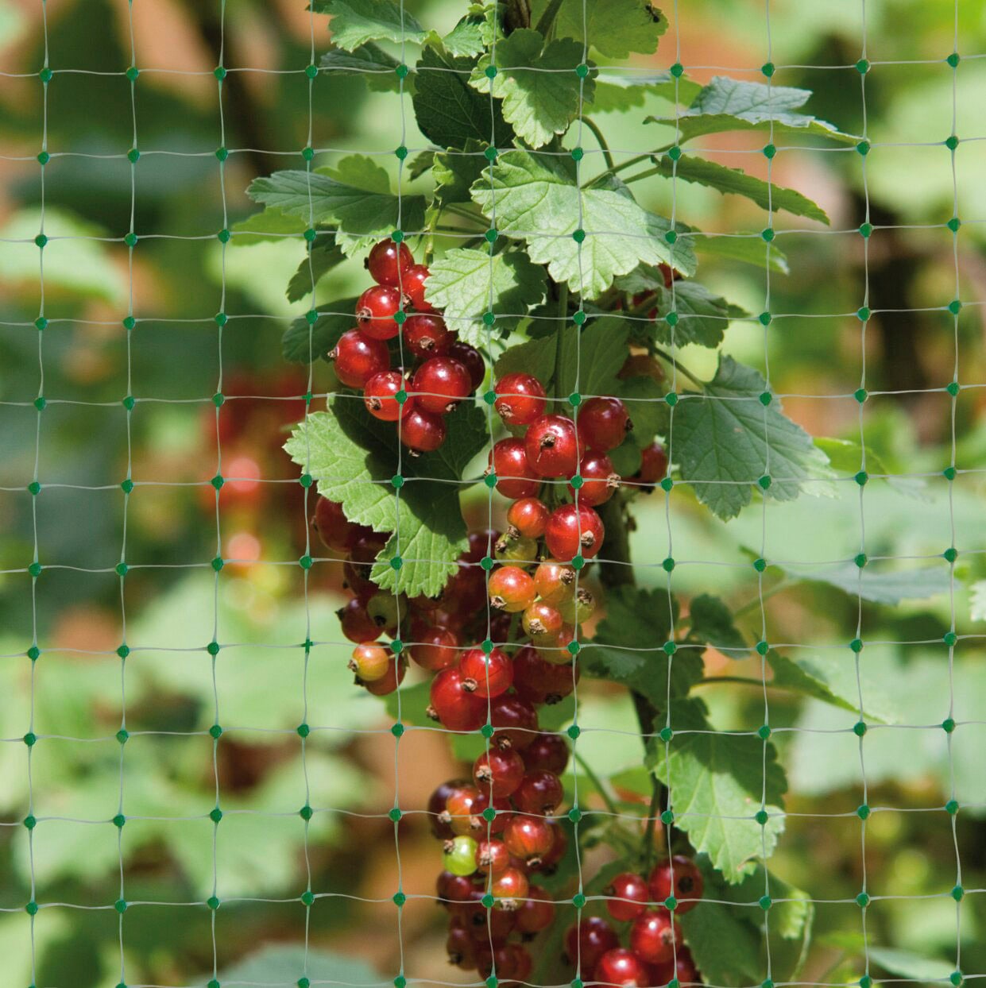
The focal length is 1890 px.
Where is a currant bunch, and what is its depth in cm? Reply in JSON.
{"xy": [406, 343], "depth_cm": 33.1}
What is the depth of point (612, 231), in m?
0.31
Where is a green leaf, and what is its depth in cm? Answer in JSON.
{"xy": [563, 211], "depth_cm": 30.9}
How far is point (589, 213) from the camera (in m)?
0.31
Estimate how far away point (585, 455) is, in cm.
32.2
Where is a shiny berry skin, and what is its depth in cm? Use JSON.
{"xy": [552, 446], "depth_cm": 31.1}
